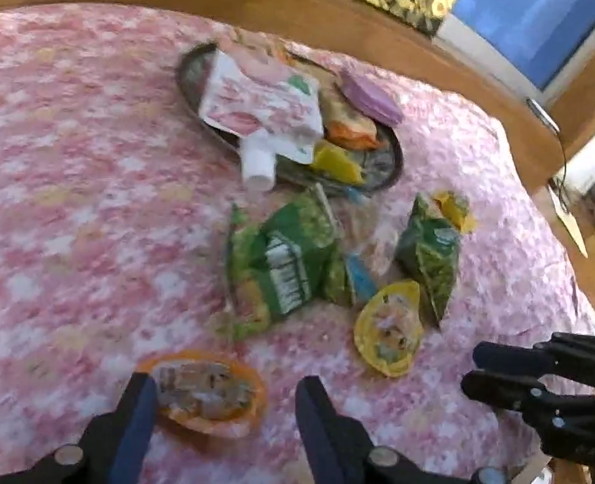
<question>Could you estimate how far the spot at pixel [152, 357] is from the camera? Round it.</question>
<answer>0.12 meters</answer>
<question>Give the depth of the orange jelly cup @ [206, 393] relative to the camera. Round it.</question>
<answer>0.12 meters</answer>
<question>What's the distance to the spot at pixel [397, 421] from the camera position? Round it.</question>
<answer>0.15 meters</answer>
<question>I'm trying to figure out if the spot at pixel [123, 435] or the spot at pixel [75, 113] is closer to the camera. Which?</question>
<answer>the spot at pixel [123, 435]</answer>
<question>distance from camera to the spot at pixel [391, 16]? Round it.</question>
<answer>0.37 meters</answer>
